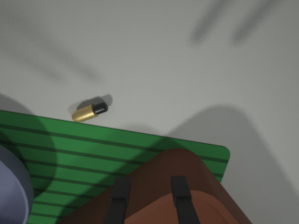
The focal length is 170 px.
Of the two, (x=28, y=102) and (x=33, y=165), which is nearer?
(x=28, y=102)

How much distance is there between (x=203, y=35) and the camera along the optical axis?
0.18m

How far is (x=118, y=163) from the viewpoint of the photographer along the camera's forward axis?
22.2cm

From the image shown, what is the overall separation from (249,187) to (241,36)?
0.19m

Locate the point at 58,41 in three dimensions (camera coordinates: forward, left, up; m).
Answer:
(0.181, 0.094, 0.073)

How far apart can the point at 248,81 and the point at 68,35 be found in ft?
0.65

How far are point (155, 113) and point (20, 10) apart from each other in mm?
170

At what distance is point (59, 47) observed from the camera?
0.600 ft

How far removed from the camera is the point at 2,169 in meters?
0.22

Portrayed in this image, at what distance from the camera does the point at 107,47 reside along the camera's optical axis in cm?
18.2

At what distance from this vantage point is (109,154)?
8.58 inches

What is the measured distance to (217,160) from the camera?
21.8 centimetres

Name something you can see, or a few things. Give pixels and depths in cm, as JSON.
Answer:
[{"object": "plug", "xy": [89, 112], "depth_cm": 18.7}]

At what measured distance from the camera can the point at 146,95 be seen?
0.642ft

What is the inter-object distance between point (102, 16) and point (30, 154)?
0.19 meters

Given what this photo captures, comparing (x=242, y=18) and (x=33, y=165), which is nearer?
(x=242, y=18)

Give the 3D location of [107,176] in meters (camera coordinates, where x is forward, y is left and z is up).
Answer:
(0.228, 0.056, -0.085)
